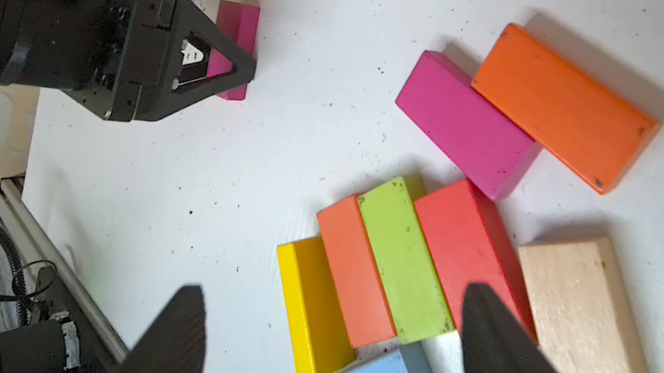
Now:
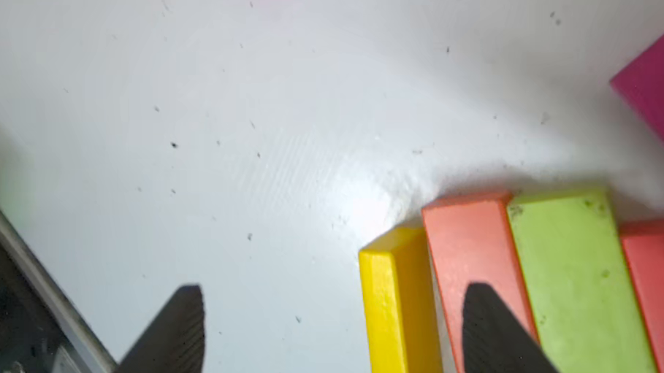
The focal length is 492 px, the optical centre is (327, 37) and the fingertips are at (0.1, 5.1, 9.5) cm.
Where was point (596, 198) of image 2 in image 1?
[398, 180]
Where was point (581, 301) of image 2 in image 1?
[399, 252]
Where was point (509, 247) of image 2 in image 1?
[361, 225]
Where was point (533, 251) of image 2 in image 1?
[373, 224]
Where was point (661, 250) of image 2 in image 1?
[434, 205]
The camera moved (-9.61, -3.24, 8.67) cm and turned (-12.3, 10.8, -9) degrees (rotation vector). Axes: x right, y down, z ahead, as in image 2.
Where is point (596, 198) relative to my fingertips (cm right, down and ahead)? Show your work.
Same point in image 1: (398, 180)
Lens distortion: small
Corrected for the turn = (398, 180) rotated by (12.3, -10.8, 9) degrees = (290, 72)
Parallax in x = 290 - 596 = -306 px
Pixels from centre = 290 - 327 = -37 px
Depth = (focal length * move right - pixels from centre * move ahead) / parallax = (492 * (-9.61) - (-37) * 8.67) / (-306) = (-4728.12 - (-320.79)) / (-306) = -4407.33 / (-306) = 14.4 cm
Right of the camera ~ 7.9 cm
Down from the camera ~ 4.4 cm
From the fingertips = (right, down, depth) - fingertips = (7.9, 4.4, 14.4) - (0.1, 5.1, 9.5) = (7.8, -0.7, 4.9) cm
Would closing now pinch that exact spot? no
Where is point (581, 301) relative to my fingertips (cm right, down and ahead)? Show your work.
Same point in image 1: (399, 252)
Lens distortion: small
Corrected for the turn = (399, 252) rotated by (12.3, -10.8, 9) degrees = (280, 136)
Parallax in x = 280 - 581 = -301 px
Pixels from centre = 280 - 327 = -47 px
Depth = (focal length * move right - pixels from centre * move ahead) / parallax = (492 * (-9.61) - (-47) * 8.67) / (-301) = (-4728.12 - (-407.49)) / (-301) = -4320.63 / (-301) = 14.4 cm
Right of the camera ~ 7.4 cm
Down from the camera ~ 7.2 cm
From the fingertips = (right, down, depth) - fingertips = (7.4, 7.2, 14.4) - (0.1, 5.1, 9.5) = (7.3, 2.1, 4.9) cm
Would closing now pinch that exact spot? no
